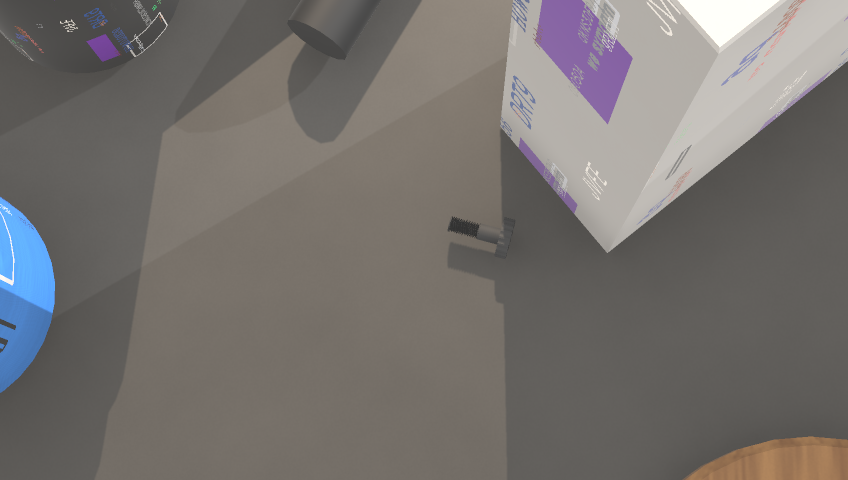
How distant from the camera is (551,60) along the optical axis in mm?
371

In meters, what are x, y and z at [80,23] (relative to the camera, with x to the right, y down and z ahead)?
(-0.114, -0.072, 0.441)

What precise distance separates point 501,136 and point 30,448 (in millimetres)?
200

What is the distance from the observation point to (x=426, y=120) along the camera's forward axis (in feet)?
1.58

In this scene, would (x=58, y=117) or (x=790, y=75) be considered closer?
(x=790, y=75)

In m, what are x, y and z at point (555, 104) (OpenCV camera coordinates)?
(0.040, -0.041, 0.398)

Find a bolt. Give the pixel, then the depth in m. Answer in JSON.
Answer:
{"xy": [486, 233], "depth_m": 0.464}

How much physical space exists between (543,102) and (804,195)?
122 mm

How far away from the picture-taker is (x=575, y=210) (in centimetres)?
46.8

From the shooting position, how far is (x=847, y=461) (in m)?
0.44

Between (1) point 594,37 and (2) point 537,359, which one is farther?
(2) point 537,359

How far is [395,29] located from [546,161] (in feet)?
0.27

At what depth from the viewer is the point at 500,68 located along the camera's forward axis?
19.15 inches

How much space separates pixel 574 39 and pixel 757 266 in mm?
162

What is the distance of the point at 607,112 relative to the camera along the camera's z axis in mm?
359

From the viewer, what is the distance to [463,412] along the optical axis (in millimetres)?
461

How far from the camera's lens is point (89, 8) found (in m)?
0.43
